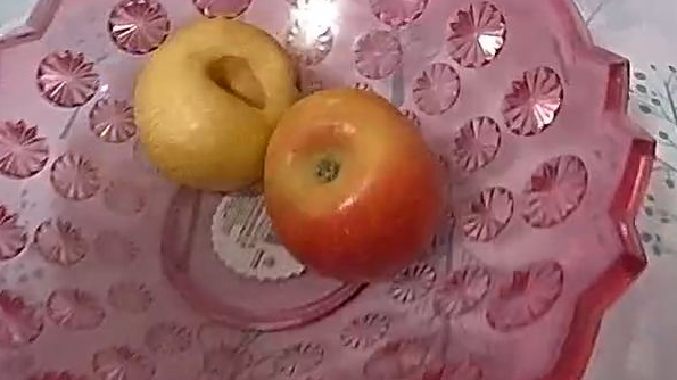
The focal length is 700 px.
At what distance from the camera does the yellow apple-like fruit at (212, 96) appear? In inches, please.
10 in
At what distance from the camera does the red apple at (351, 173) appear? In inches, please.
9 in
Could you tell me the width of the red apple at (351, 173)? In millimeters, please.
65 mm
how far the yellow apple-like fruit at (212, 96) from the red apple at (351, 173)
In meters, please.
0.06 m
